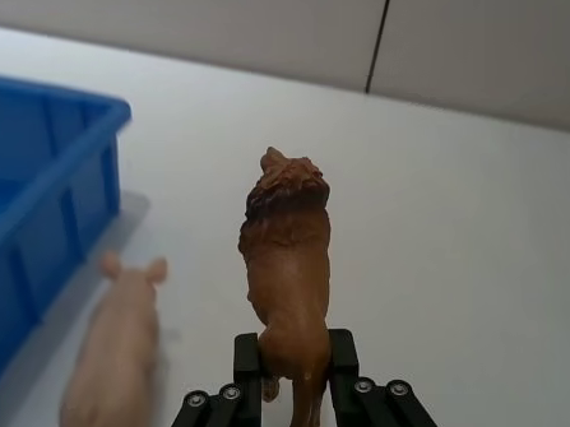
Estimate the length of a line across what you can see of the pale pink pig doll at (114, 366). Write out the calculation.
Real size ≈ 2.8 cm
Edges: (77, 361), (152, 371)
Size in pixels = √((152 − 77)² + (371 − 361)²) = 76 px
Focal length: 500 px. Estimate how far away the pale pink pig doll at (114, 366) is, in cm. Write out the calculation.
Depth = focal length × real size ÷ size in pixels = 500 × 2.8 ÷ 76 = 18.4 cm
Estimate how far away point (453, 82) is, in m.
0.515
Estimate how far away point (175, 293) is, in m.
0.286
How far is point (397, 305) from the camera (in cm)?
30.1
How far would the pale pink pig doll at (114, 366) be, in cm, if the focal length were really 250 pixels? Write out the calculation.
Depth = focal length × real size ÷ size in pixels = 250 × 2.8 ÷ 76 = 9.2 cm
